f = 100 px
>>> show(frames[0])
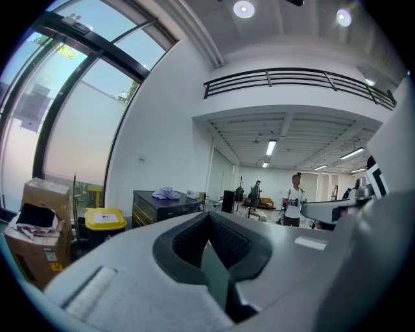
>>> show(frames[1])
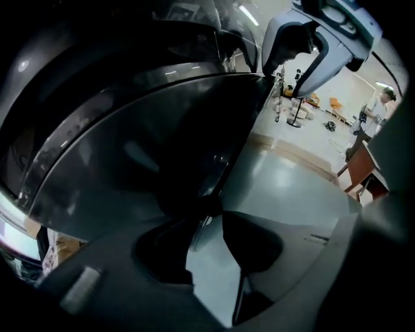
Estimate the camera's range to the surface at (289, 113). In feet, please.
6.8
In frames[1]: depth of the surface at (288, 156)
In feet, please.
3.2
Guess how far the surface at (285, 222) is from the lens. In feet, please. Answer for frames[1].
1.6
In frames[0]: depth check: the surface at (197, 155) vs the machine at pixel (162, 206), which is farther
surface at (197, 155)
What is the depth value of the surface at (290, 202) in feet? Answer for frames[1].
1.9
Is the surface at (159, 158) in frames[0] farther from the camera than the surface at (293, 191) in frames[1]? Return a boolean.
True
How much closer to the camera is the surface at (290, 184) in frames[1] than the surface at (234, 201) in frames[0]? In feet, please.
9.3
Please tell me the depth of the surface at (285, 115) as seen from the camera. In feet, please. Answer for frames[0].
5.0
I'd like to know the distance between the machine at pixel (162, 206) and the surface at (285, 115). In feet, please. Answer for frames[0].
8.1
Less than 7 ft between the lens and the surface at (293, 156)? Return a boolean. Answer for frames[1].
True
